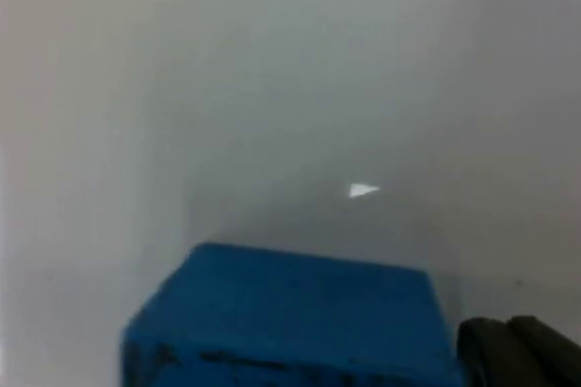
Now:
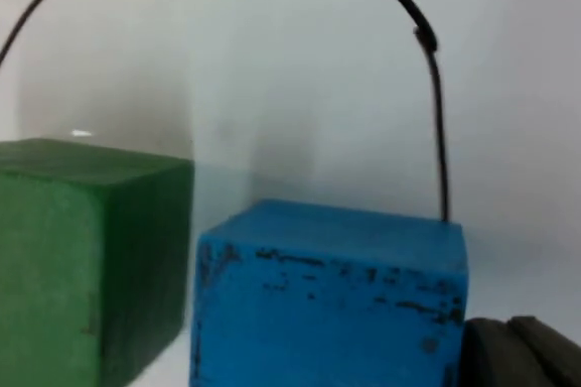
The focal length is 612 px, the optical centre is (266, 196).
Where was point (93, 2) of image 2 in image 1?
out of view
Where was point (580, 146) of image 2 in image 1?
[46, 166]
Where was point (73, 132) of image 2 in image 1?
out of view
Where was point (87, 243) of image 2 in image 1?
out of view
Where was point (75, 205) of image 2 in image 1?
out of view
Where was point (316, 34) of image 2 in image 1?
out of view
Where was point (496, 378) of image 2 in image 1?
on the gripper
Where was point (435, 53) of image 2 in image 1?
out of view
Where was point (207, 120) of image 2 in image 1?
out of view
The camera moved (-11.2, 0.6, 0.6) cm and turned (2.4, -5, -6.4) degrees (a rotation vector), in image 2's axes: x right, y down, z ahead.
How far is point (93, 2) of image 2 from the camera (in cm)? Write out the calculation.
Match in image 1: out of view, so can't triangulate
Depth ≈ 17.3 cm
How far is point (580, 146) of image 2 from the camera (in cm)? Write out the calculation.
Match in image 1: (46, 166)
Lens distortion: small
Corrected for the turn = (46, 166) rotated by (-2.4, 5, 6.4) degrees = (108, 171)
Disparity in x = 108 − 580 = -472 px
Pixels from centre = 108 − 266 = -158 px
Depth = (focal length × move right − pixels from centre × move ahead) ÷ disparity = (612 × (-11.2) − (-158) × 0.6) ÷ (-472) = (-6854.4 − (-94.8)) ÷ (-472) = -6759.6 ÷ (-472) = 14.3 cm
